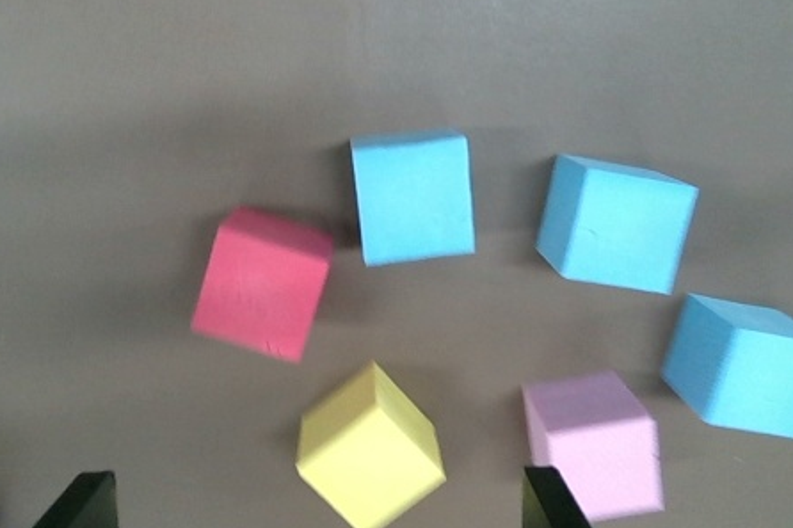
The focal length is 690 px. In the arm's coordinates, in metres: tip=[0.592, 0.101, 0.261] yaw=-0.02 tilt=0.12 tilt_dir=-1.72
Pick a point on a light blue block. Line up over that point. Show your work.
Light blue block: at (415, 175)
Spot straight below the gripper: (349, 229)
Error right in the image ≈ 0.036 m
Error up in the image ≈ 0.042 m
Image right, in the arm's axes = (cos(yaw), sin(yaw)) = (cos(-0.02), sin(-0.02)) = (1.000, -0.020)
Image up, in the arm's axes = (-sin(yaw), cos(yaw)) = (0.020, 1.000)
Move = error right × image right + error up × image up = 0.036 × (1.000, -0.020) + 0.042 × (0.020, 1.000) = (0.037, 0.041) m
Goal = tip + move = (0.592, 0.101) + (0.037, 0.041) = (0.629, 0.142) m
Distance to move = √(0.037² + 0.041²) = 0.055 m
Lined up already (within 0.02 m)? 0.055 ≥ 0.02, so no
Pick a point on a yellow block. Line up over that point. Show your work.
Yellow block: at (367, 445)
Spot straight below the gripper: (349, 229)
Error right in the image ≈ 0.010 m
Error up in the image ≈ -0.112 m
Image right, in the arm's axes = (cos(yaw), sin(yaw)) = (cos(-0.02), sin(-0.02)) = (1.000, -0.020)
Image up, in the arm's axes = (-sin(yaw), cos(yaw)) = (0.020, 1.000)
Move = error right × image right + error up × image up = 0.010 × (1.000, -0.020) + (-0.112) × (0.020, 1.000) = (0.008, -0.112) m
Goal = tip + move = (0.592, 0.101) + (0.008, -0.112) = (0.600, -0.011) m
Distance to move = √(0.008² + (-0.112)²) = 0.112 m
Lined up already (within 0.02 m)? 0.112 ≥ 0.02, so no
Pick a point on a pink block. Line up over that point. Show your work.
Pink block: at (592, 431)
Spot straight below the gripper: (349, 229)
Error right in the image ≈ 0.138 m
Error up in the image ≈ -0.105 m
Image right, in the arm's axes = (cos(yaw), sin(yaw)) = (cos(-0.02), sin(-0.02)) = (1.000, -0.020)
Image up, in the arm's axes = (-sin(yaw), cos(yaw)) = (0.020, 1.000)
Move = error right × image right + error up × image up = 0.138 × (1.000, -0.020) + (-0.105) × (0.020, 1.000) = (0.136, -0.108) m
Goal = tip + move = (0.592, 0.101) + (0.136, -0.108) = (0.728, -0.007) m
Distance to move = √(0.136² + (-0.108)²) = 0.174 m
Lined up already (within 0.02 m)? 0.174 ≥ 0.02, so no
